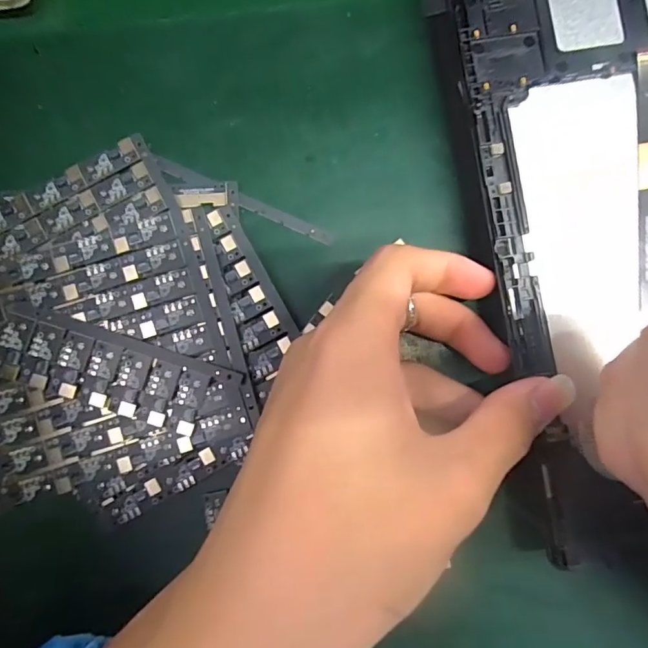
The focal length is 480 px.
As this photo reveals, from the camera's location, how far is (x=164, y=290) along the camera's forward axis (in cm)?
19.6

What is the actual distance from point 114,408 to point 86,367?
0.066 ft

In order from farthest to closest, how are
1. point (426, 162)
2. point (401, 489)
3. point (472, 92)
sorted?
1. point (426, 162)
2. point (472, 92)
3. point (401, 489)

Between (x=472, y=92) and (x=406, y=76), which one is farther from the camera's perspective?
(x=406, y=76)

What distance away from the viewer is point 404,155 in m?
0.211

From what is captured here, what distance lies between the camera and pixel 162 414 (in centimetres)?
19.1

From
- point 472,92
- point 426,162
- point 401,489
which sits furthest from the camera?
point 426,162

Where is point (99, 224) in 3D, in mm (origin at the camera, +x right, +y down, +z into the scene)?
(-96, -43, 204)

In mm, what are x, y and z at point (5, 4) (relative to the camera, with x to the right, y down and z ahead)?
(-145, -146, 217)

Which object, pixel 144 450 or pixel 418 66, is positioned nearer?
pixel 144 450

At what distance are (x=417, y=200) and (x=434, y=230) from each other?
15 mm

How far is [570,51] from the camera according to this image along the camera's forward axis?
19.0 centimetres

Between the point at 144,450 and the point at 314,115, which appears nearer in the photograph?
the point at 144,450

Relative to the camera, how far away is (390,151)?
212mm

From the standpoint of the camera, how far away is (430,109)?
0.694 ft

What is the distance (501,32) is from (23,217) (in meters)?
0.211

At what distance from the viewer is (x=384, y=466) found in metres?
0.131

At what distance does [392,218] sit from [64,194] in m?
0.142

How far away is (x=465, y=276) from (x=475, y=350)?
0.101ft

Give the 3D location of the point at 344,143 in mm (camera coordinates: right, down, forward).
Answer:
(9, -81, 213)

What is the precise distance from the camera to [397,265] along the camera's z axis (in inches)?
6.52

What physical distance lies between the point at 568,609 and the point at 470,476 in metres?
0.116

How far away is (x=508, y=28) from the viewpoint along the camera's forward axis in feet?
0.621
